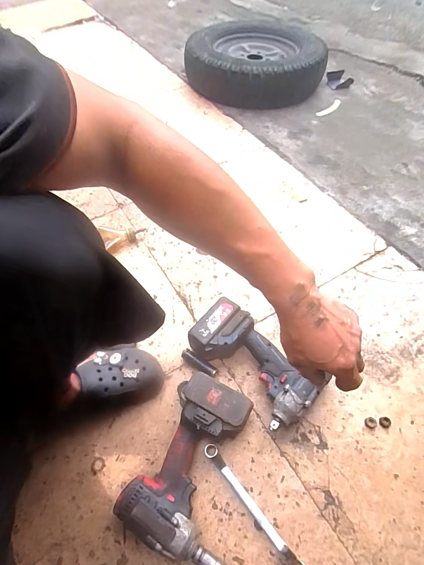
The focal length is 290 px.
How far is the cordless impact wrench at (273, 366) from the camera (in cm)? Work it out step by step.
Edge pixels: (201, 316), (301, 417)
Real size parallel to the image plane ≈ 26.0 cm
Size in pixels = √((301 - 201)² + (417 - 316)²) = 142 px
Distance from the camera = focal length · real size / size in pixels = 290 · 26.0 / 142 = 53.1 cm
